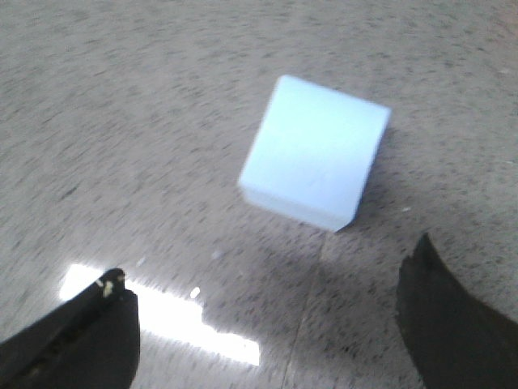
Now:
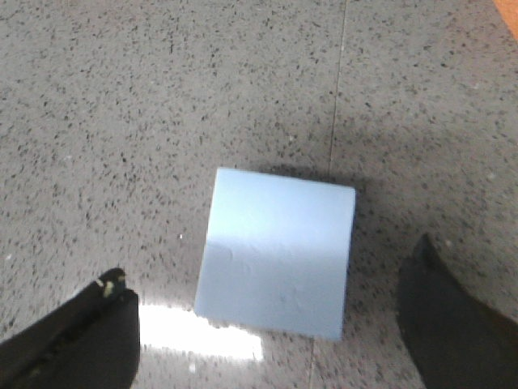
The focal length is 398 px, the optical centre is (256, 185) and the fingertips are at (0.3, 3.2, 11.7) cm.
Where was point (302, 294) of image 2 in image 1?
[327, 181]
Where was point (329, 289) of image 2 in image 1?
[350, 181]
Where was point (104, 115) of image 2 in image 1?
[185, 38]
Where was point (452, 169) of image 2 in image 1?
[469, 134]
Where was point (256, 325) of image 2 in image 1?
[285, 199]
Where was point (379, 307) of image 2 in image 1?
[383, 233]
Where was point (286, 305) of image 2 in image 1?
[312, 186]
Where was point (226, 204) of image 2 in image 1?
[281, 107]
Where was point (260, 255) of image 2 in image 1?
[300, 147]
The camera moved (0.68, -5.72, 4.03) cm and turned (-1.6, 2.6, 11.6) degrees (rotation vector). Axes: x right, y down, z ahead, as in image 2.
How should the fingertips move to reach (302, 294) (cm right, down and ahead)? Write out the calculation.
In image 1: (327, 181)
Lens distortion: small
Corrected for the turn = (327, 181) rotated by (1.6, -2.6, -11.6) degrees = (305, 158)
Parallax in y = 158 − 294 = -136 px
Pixels from centre = 158 − 185 = -27 px
Depth = (focal length × move down − pixels from centre × move ahead) / parallax = (398 × (-5.72) − (-27) × 4.03) / (-136) = (-2276.56 − (-108.81)) / (-136) = -2167.75 / (-136) = 15.9 cm
Right of the camera = (x − centre x) × depth / focal length = (302 − 256) × 15.9 / 398 = 1.8 cm
Down from the camera = (y − centre y) × depth / focal length = (294 − 185) × 15.9 / 398 = 4.4 cm
From the fingertips = (right, down, depth) − fingertips = (1.8, 4.4, 15.9) − (0.3, 3.2, 11.7) = (1.5, 1.2, 4.2) cm
Between the fingers? no
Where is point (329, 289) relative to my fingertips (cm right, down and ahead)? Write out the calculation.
In image 1: (350, 181)
Lens distortion: small
Corrected for the turn = (350, 181) rotated by (1.6, -2.6, -11.6) degrees = (328, 153)
Parallax in y = 153 − 289 = -136 px
Pixels from centre = 153 − 185 = -32 px
Depth = (focal length × move down − pixels from centre × move ahead) / parallax = (398 × (-5.72) − (-32) × 4.03) / (-136) = (-2276.56 − (-128.96)) / (-136) = -2147.6 / (-136) = 15.8 cm
Right of the camera = (x − centre x) × depth / focal length = (329 − 256) × 15.8 / 398 = 2.9 cm
Down from the camera = (y − centre y) × depth / focal length = (289 − 185) × 15.8 / 398 = 4.1 cm
From the fingertips = (right, down, depth) − fingertips = (2.9, 4.1, 15.8) − (0.3, 3.2, 11.7) = (2.6, 0.9, 4.1) cm
Between the fingers? no
